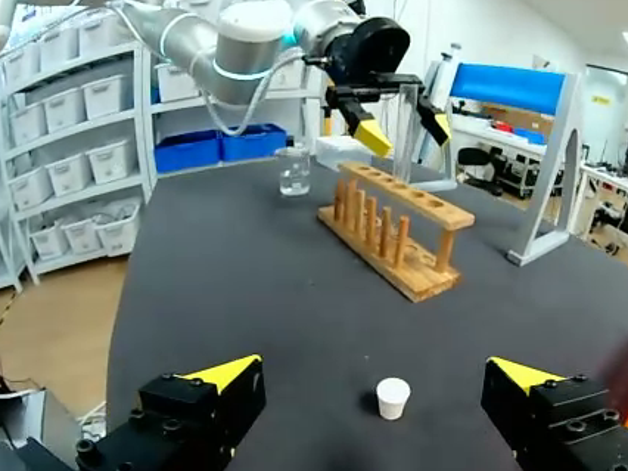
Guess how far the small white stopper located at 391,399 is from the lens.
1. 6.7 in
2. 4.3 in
1. 6.7 in
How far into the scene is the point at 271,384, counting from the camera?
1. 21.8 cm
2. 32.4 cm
1. 21.8 cm
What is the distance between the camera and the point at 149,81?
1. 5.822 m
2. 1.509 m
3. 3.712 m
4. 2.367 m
2. 1.509 m
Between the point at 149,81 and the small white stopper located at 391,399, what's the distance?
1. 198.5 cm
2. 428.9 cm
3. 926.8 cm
1. 198.5 cm
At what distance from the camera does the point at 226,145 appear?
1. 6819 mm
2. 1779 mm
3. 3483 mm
2. 1779 mm
